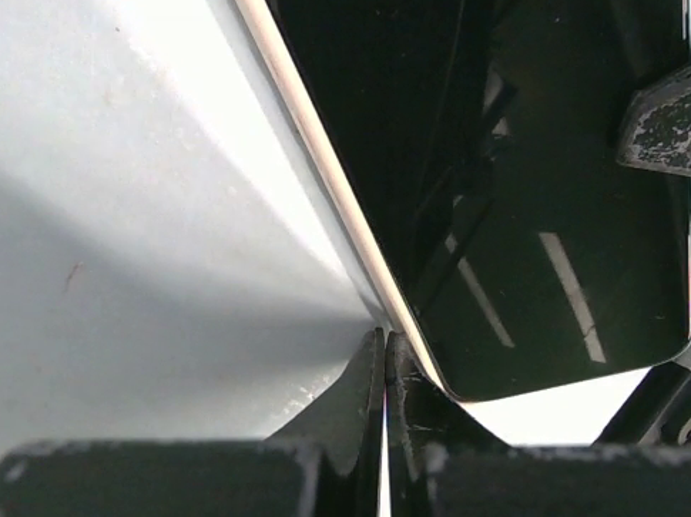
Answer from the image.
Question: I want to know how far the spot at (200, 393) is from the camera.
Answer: Approx. 12.7 centimeters

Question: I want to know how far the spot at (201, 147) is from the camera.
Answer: Approx. 10.8 centimeters

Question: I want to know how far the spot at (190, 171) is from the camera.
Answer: Approx. 10.9 centimeters

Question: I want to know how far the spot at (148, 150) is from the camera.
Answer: Approx. 10.4 centimeters

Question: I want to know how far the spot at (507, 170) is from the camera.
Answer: Approx. 11.6 centimeters

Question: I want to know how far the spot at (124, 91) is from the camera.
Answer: Approx. 9.8 centimeters

